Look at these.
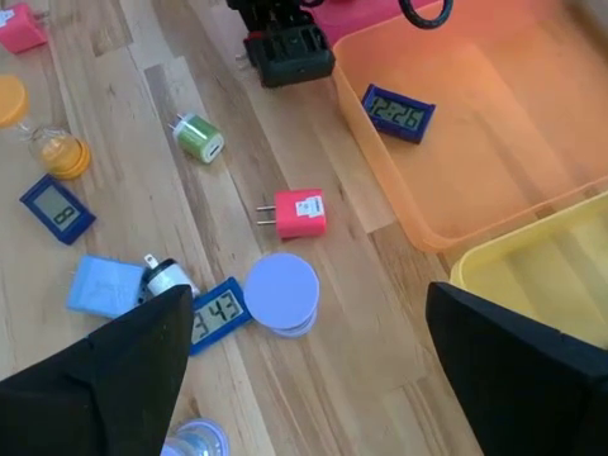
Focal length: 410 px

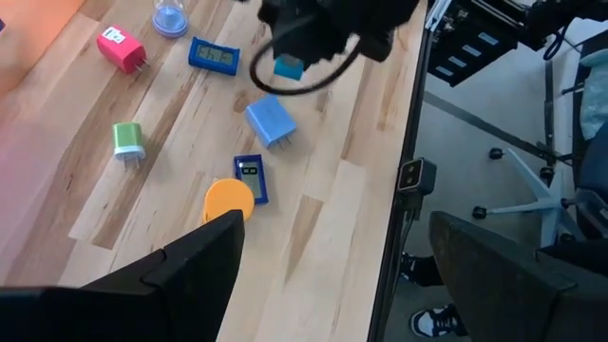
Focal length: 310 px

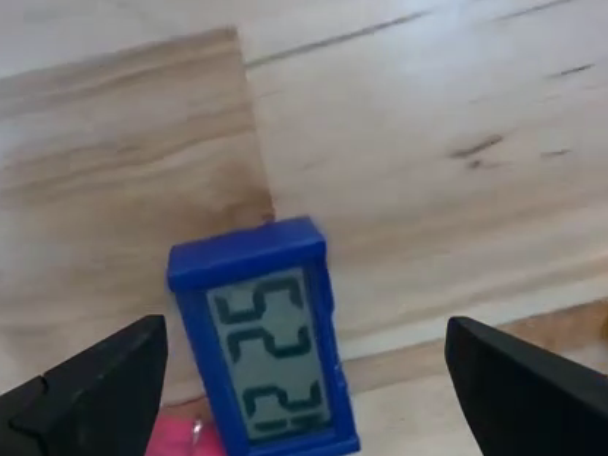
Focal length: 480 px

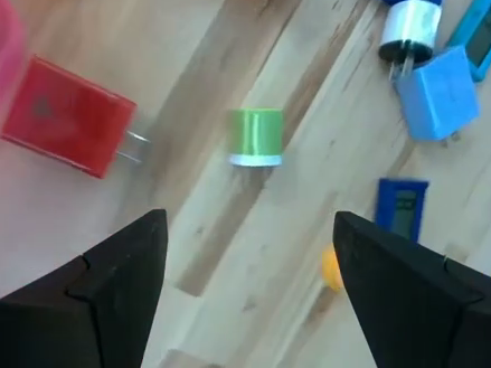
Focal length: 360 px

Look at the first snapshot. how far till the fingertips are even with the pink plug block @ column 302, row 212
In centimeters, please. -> 21 cm
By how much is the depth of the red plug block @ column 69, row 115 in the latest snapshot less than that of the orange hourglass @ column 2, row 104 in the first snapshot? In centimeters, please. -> 11 cm
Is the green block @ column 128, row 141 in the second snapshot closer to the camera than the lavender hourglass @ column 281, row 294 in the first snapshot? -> No
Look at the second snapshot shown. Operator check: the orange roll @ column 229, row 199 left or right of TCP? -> Left
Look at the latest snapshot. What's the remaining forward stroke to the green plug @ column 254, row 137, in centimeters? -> 11 cm
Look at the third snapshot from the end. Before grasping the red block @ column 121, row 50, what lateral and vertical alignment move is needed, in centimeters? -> Left 22 cm, then up 7 cm
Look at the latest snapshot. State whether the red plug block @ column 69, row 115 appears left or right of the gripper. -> Left
